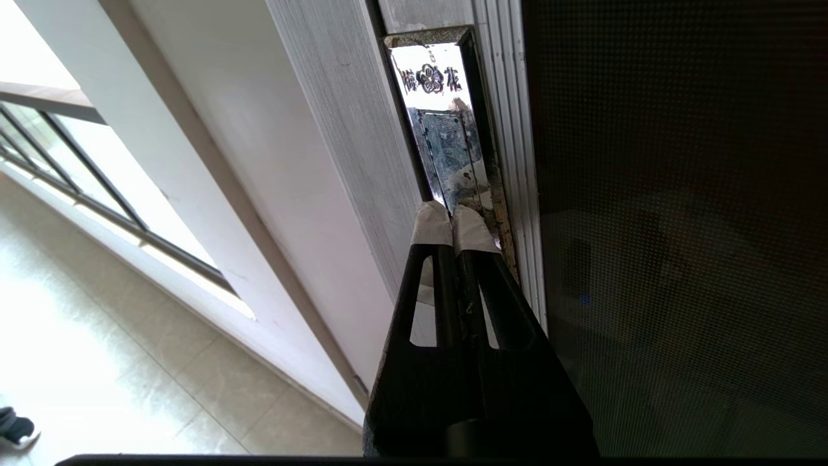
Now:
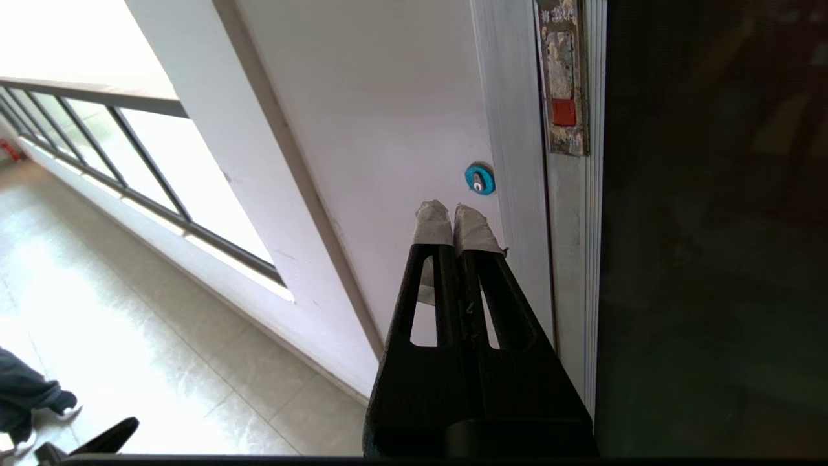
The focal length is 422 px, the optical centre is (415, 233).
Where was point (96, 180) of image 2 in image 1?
[48, 185]
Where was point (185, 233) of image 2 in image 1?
[142, 243]
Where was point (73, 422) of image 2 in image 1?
[30, 451]
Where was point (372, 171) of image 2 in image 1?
[308, 196]
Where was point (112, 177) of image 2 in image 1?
[64, 182]
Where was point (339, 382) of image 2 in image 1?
[312, 396]
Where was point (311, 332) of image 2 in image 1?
[277, 349]
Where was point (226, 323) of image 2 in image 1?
[194, 334]
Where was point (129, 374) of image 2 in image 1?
[91, 394]
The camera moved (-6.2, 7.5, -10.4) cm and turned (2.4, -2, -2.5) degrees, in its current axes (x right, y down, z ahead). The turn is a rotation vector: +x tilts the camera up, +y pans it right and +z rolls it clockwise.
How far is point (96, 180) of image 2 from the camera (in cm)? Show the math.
Same point in image 1: (48, 185)
Lens distortion: small
With the camera's turn undone = (48, 185) rotated by (-2.4, 2, 2.5) degrees = (77, 189)
Disparity in x = 77 - 96 = -19 px
Pixels from centre = 77 - 415 = -338 px
Depth = (focal length × move right - pixels from centre × move ahead) / disparity = (422 × (-6.2) - (-338) × (-10.4)) / (-19) = (-2616.4 - 3515.2) / (-19) = -6131.6 / (-19) = 322.7 cm
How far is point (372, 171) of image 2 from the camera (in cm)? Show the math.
Same point in image 1: (308, 196)
Lens distortion: small
With the camera's turn undone = (308, 196) rotated by (-2.4, 2, 2.5) degrees = (325, 210)
Disparity in x = 325 - 372 = -47 px
Pixels from centre = 325 - 415 = -90 px
Depth = (focal length × move right - pixels from centre × move ahead) / disparity = (422 × (-6.2) - (-90) × (-10.4)) / (-47) = (-2616.4 - 936) / (-47) = -3552.4 / (-47) = 75.6 cm
